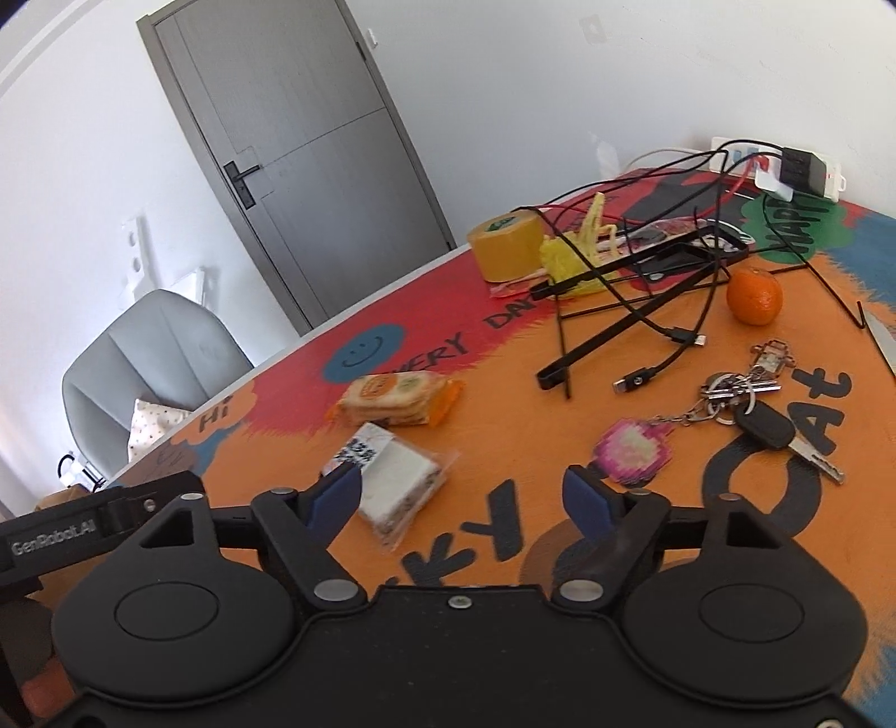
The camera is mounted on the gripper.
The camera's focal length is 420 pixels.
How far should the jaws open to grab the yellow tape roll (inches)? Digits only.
2.9
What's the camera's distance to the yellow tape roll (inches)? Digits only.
15.5
